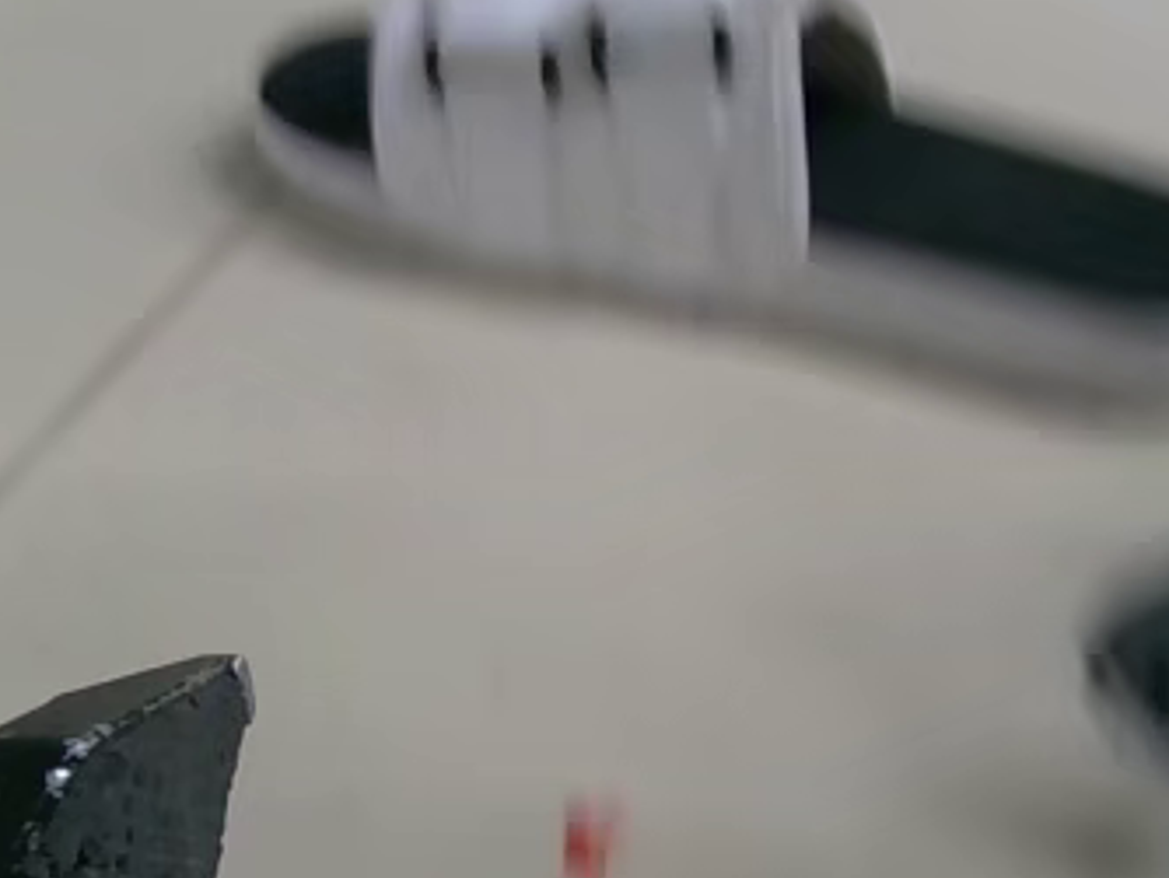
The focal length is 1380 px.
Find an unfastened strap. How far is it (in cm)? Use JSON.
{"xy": [586, 106], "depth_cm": 30.4}
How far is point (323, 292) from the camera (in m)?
0.339
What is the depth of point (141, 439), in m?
0.294
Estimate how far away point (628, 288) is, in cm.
32.7
